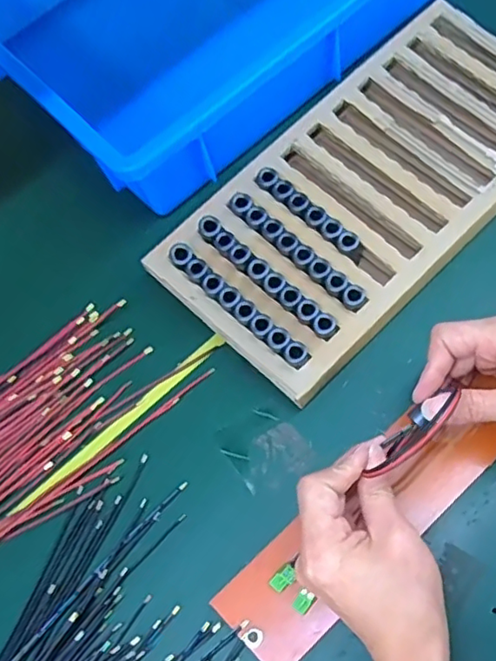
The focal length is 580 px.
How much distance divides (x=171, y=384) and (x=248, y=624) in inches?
7.52

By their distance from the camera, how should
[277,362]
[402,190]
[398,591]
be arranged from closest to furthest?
[398,591] < [277,362] < [402,190]

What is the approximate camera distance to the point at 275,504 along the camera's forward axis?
0.41 meters

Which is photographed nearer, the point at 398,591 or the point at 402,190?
the point at 398,591

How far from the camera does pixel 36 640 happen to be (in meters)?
0.40

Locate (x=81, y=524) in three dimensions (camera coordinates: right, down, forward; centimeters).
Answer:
(-11.6, 14.6, 43.7)

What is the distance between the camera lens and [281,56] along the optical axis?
0.57 meters

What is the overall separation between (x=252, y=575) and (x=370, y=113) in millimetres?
382

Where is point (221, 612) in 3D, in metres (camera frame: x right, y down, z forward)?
(-0.017, 0.194, 0.379)

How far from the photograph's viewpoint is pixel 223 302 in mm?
463

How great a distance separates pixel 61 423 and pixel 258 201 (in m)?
0.23

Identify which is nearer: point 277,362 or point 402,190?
point 277,362

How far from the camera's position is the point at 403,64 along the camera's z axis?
1.735ft

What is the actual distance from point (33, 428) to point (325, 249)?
0.849 feet

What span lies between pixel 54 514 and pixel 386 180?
36.3cm

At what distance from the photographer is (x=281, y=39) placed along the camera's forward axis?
0.58 meters

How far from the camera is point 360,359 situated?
44.8 cm

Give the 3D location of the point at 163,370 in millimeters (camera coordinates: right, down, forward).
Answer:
(-60, 38, 480)

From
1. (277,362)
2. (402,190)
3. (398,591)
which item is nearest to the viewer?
(398,591)

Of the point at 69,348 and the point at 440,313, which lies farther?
the point at 69,348

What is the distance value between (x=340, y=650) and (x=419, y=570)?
9.9cm

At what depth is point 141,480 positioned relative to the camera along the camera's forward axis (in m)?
0.44

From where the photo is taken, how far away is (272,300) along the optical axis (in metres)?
0.46
